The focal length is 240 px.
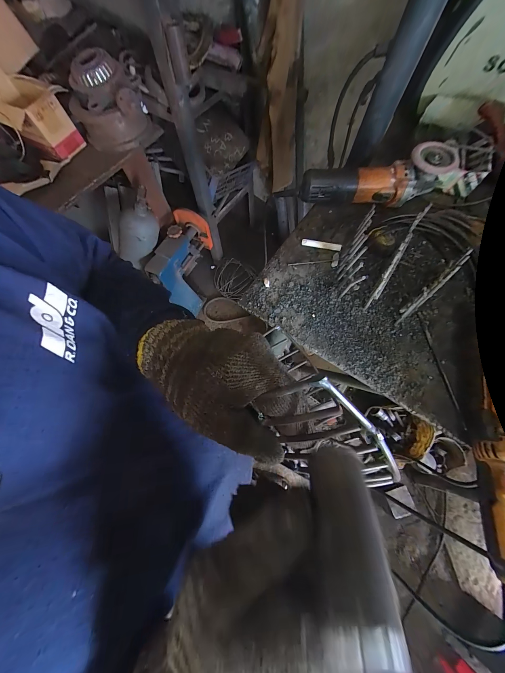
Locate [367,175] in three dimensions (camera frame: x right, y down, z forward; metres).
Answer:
(0.225, -0.318, 0.479)

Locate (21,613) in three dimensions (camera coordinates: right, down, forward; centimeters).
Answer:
(-10.7, 12.8, 11.3)

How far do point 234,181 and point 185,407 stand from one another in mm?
1241

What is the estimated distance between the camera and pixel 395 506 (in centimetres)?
96.9

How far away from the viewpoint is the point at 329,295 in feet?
1.487

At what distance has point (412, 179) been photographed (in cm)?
47.0

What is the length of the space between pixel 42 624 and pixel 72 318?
170mm

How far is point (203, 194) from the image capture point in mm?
1120

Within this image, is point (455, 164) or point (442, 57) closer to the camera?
point (455, 164)

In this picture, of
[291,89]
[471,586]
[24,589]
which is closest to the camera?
[24,589]

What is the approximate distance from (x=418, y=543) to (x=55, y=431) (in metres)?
1.444

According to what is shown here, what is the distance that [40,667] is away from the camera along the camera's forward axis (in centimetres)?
11.4

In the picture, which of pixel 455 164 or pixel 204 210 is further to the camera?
pixel 204 210

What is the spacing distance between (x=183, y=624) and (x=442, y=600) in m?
1.395

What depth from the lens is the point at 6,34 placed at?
0.705 meters

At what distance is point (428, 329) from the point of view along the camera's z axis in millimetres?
431

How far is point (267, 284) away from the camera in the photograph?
0.453m

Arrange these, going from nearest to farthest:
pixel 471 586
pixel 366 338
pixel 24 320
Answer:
pixel 24 320
pixel 366 338
pixel 471 586

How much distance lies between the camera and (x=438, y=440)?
1.029 metres

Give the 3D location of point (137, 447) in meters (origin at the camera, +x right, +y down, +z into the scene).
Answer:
(-0.102, 0.099, 0.217)

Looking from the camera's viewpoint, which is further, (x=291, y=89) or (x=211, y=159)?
(x=211, y=159)

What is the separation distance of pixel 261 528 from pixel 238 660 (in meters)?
0.044

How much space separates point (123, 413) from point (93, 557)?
94mm
